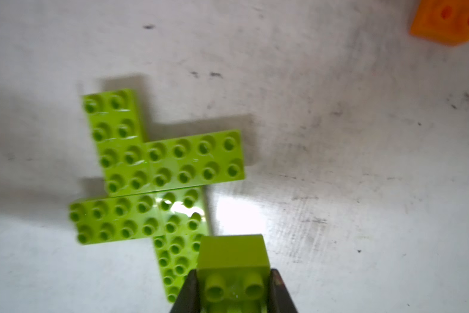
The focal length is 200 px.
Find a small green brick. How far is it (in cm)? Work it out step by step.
Pixel: (233, 265)
Opposite edges: (199, 282), (267, 280)
Span in the image = √((267 − 199)² + (282 − 280)²) = 68 px
Physical span ≈ 3.0 cm
Depth = focal length × physical span / span in the image = 200 × 3.0 / 68 = 8.8 cm
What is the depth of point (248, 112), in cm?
14.6
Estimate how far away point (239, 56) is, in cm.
13.7
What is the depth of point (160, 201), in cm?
13.7
